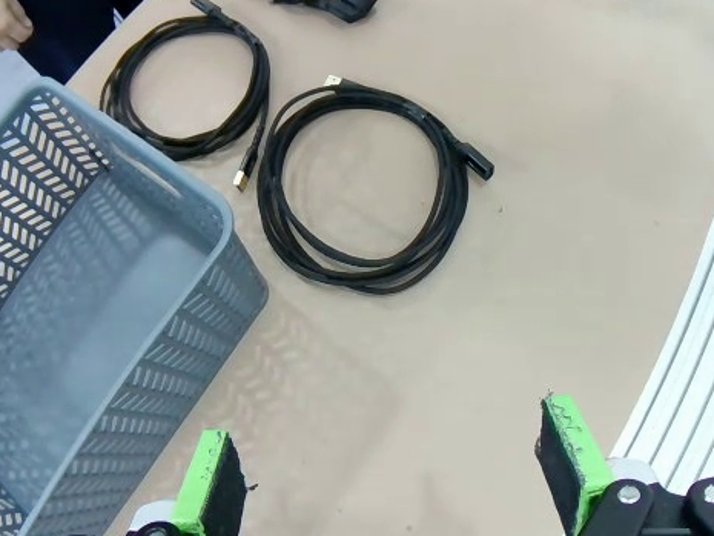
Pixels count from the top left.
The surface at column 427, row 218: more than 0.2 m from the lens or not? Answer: Yes
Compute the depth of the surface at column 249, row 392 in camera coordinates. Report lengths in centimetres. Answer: Its depth is about 39.3 cm.
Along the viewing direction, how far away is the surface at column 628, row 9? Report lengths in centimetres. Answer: Roughly 46.5 cm from the viewpoint.
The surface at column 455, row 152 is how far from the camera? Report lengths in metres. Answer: The surface at column 455, row 152 sits about 0.421 m away.
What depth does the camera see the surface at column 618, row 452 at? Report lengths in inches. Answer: I'd estimate 19.0 in.
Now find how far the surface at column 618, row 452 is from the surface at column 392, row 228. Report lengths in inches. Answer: About 12.5 in apart.
